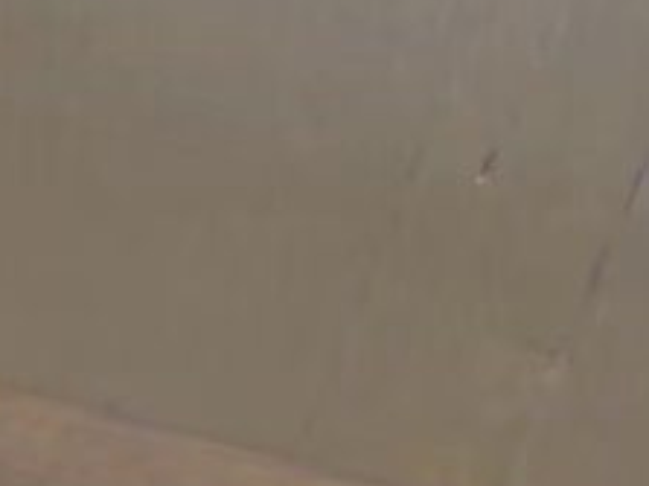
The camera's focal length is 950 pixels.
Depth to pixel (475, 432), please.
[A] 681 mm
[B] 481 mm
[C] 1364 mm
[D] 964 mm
A
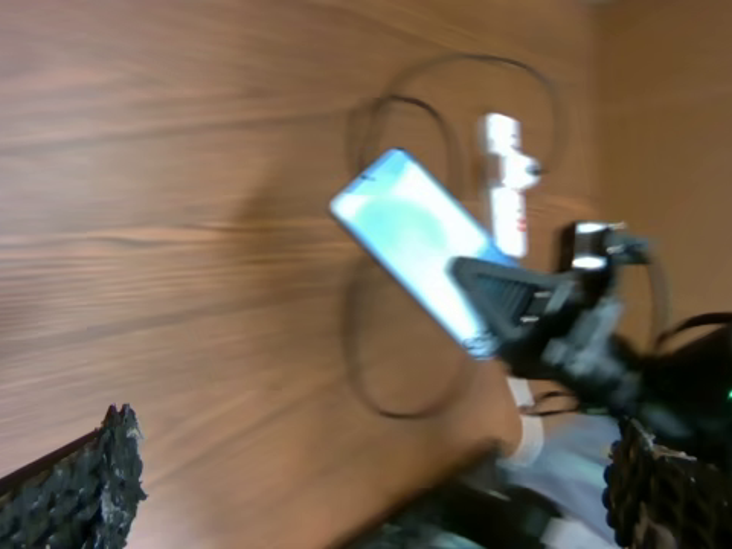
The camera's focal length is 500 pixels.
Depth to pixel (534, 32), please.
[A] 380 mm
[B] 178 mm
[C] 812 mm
C
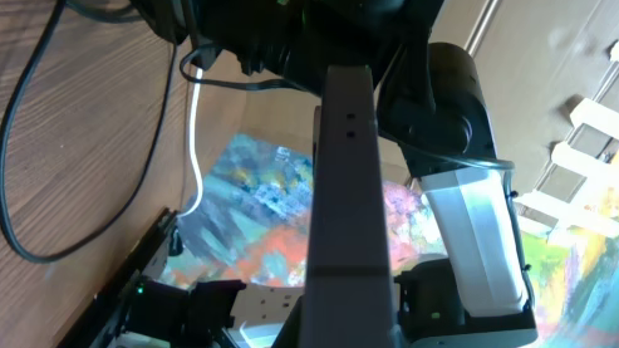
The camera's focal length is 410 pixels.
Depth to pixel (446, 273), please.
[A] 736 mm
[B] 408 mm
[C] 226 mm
B
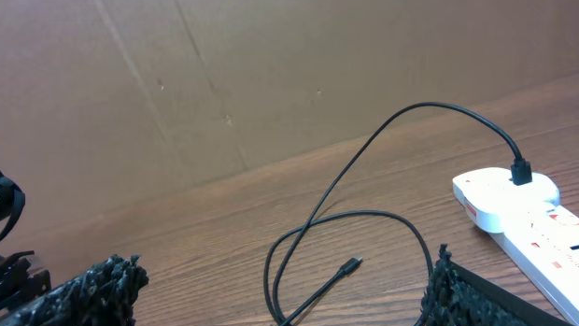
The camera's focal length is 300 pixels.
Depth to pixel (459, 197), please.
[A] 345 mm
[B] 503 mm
A
